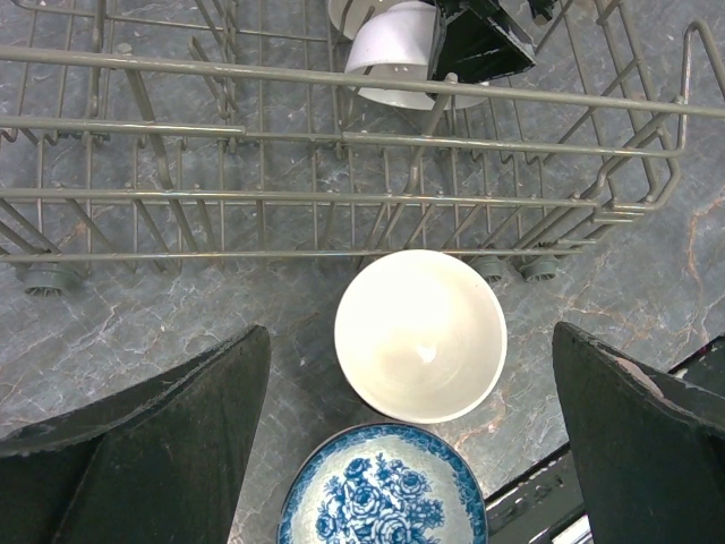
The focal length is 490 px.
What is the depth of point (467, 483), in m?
0.292
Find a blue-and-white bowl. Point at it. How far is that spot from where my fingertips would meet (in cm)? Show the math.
Where the fingertips would meet: at (408, 335), depth ~ 14.9 cm
Blue-and-white bowl: at (383, 500), depth ~ 31.8 cm
Forward = object depth - fingertip depth = 31.8 - 14.9 = 16.9 cm
Right of the fingertips ~ -1.9 cm
Down from the fingertips ~ 12.9 cm
Straight-line distance = sqrt(forward**2 + right**2 + down**2) = sqrt(16.9**2 + (-1.9)**2 + 12.9**2) = 21.3 cm
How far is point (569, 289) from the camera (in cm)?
46.0
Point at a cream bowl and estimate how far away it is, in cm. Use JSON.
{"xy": [420, 334], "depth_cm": 36.9}
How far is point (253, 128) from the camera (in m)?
0.438
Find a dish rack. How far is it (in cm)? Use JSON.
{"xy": [154, 64], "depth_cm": 16.9}
